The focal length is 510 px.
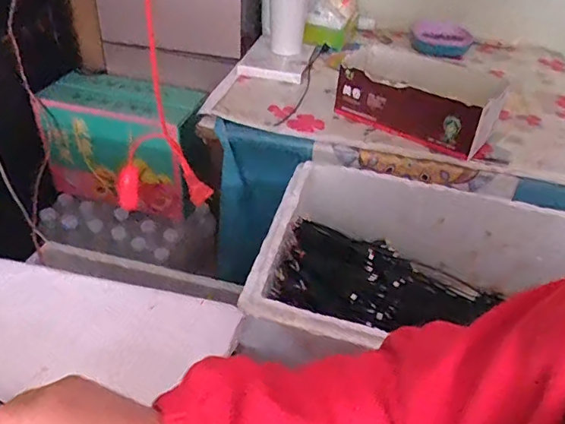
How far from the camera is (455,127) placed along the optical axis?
0.783 metres

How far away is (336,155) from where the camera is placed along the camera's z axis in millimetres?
821

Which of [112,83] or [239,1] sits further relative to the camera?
[112,83]

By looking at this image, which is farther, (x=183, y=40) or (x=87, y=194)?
(x=87, y=194)

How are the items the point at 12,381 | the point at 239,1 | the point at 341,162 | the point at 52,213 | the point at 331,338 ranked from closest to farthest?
the point at 12,381, the point at 331,338, the point at 341,162, the point at 239,1, the point at 52,213

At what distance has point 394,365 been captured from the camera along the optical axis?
0.382 metres

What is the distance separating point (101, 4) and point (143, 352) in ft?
2.630

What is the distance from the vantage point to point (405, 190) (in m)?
0.828

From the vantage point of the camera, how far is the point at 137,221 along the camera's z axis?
1.129 meters

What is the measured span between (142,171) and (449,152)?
605 millimetres

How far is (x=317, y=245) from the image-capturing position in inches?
27.94

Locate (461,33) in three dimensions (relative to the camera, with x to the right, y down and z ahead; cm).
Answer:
(40.2, -40.2, 114.4)

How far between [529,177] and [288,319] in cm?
46.9

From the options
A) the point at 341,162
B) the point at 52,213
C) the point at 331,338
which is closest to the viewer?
the point at 331,338

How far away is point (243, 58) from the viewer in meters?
1.005

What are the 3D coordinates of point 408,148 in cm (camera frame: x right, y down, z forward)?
(20.7, -10.4, 83.2)

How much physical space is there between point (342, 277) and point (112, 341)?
306mm

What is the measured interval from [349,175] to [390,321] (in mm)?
273

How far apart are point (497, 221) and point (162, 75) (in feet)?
2.319

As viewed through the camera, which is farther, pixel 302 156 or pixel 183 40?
pixel 183 40

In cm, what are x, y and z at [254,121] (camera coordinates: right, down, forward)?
(-4.7, -15.5, 86.6)

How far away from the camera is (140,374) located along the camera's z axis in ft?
1.681

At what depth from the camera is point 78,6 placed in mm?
1060
